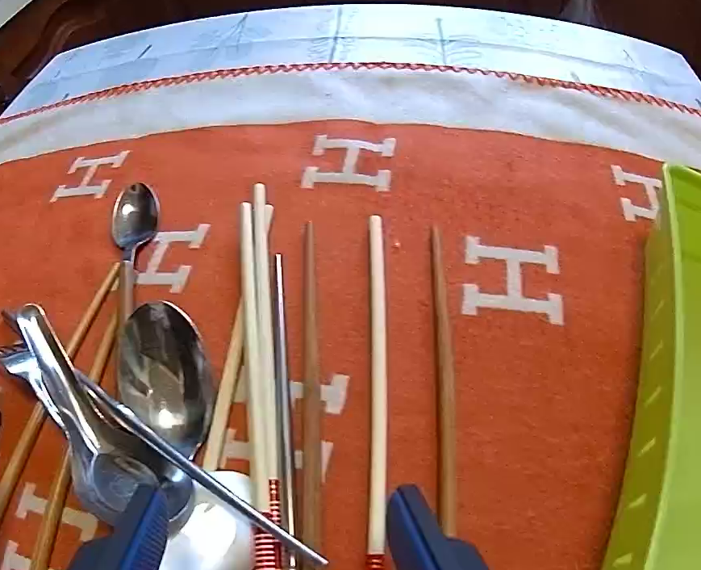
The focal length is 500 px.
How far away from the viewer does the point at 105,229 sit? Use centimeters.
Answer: Its depth is about 25.8 cm.
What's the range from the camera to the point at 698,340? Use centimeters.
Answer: 18.7 cm or so.
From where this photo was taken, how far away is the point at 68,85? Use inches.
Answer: Maybe 15.7 in.
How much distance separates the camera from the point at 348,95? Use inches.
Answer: Approximately 12.1 in.
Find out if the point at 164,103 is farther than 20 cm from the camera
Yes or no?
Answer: Yes
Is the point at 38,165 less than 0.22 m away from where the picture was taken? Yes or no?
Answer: No
